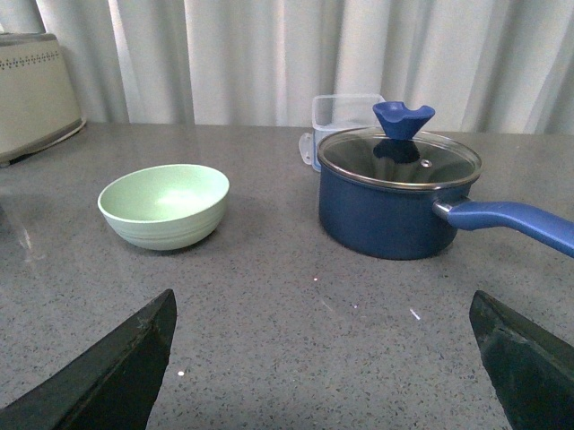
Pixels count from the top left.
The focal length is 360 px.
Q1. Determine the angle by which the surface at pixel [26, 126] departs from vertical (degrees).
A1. 0°

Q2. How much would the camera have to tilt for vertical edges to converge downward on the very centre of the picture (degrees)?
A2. 60°

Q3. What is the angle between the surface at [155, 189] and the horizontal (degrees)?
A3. 72°

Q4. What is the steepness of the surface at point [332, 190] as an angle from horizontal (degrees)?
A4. 85°

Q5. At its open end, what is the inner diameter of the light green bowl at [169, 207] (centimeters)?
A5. 12.6 centimeters

